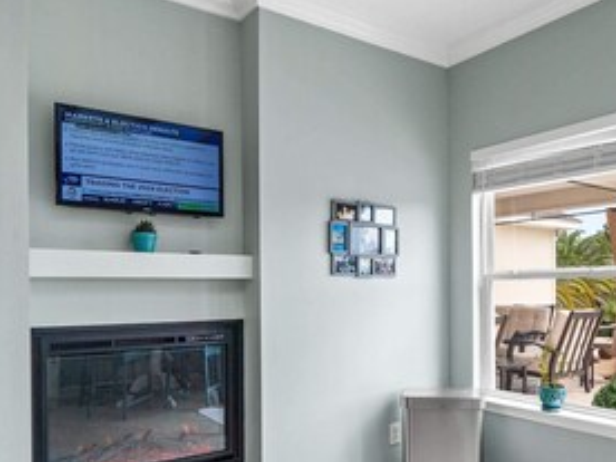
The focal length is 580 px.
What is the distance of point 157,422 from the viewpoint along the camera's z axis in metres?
2.92

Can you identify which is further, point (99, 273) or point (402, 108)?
point (402, 108)

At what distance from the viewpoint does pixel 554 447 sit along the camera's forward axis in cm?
287

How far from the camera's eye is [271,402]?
2.97 m

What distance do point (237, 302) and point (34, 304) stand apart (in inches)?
36.3

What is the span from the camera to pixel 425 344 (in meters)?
3.51

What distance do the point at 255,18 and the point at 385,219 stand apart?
4.15 ft

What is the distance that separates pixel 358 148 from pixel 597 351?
1.74m

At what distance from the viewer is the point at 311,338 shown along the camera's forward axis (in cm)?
312

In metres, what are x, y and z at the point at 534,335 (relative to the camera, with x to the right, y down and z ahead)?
(1.35, 0.63, 3.24)

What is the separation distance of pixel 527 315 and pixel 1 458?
2.67m

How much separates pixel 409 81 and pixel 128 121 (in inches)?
66.0

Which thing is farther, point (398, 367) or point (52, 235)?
point (398, 367)

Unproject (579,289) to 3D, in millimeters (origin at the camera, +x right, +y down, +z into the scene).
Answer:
(1500, 322, 2994)

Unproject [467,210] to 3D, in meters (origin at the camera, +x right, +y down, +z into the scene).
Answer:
(1.03, -0.12, 3.57)

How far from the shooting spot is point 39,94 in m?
2.82

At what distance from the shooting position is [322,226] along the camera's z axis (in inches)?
127

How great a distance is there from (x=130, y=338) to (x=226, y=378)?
539mm

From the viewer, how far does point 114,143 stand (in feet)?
9.42

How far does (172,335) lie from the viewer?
116 inches
